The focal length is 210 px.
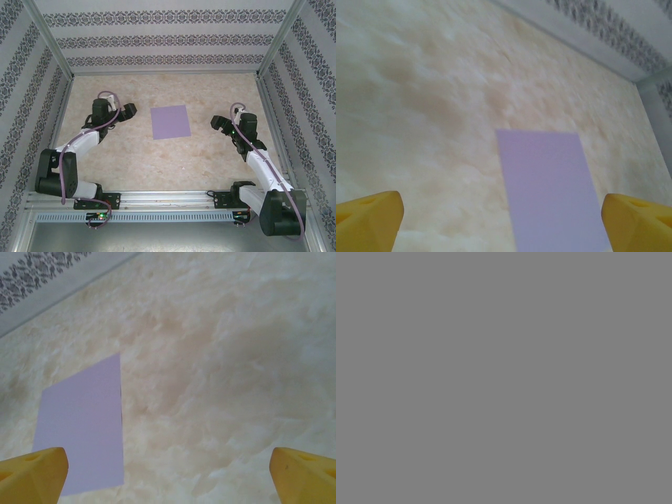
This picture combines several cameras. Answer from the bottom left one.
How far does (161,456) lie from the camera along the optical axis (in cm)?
23.4

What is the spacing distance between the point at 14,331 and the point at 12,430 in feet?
1.16

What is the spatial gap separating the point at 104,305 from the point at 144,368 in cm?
20.4

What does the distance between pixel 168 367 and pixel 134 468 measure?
5.22 inches

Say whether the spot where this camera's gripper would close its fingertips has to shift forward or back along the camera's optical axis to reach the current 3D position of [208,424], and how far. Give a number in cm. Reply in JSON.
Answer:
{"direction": "forward", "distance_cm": 12.9}

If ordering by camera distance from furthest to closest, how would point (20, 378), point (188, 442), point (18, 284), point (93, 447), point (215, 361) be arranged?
point (18, 284) → point (20, 378) → point (93, 447) → point (215, 361) → point (188, 442)

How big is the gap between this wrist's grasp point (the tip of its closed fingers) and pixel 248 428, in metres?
0.13

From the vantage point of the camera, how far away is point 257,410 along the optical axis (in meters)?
0.20

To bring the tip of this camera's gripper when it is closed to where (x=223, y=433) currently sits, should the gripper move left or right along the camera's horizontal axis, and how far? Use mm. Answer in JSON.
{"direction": "right", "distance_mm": 56}

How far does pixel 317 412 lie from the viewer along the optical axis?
180 mm

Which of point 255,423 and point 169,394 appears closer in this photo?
point 255,423

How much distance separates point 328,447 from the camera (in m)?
0.17

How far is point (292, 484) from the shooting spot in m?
0.08

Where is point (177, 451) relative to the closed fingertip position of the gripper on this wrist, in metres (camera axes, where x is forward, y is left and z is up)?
(0.134, -0.010, -0.043)

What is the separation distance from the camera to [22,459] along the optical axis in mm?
78

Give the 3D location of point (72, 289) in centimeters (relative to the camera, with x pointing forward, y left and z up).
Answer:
(52.4, 24.6, 23.2)

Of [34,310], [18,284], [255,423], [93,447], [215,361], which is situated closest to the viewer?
[255,423]

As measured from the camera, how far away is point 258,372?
21.8 cm

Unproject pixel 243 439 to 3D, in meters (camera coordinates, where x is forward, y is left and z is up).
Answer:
(0.200, -0.074, -0.057)

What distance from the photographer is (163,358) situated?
289mm

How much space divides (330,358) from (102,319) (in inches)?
14.32

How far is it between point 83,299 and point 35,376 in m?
0.20

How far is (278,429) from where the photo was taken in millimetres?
190

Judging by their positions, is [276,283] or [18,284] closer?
[276,283]

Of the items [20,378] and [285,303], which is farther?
[20,378]

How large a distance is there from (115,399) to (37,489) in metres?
0.23

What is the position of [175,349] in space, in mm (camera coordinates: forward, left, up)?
(284, -10, 42)
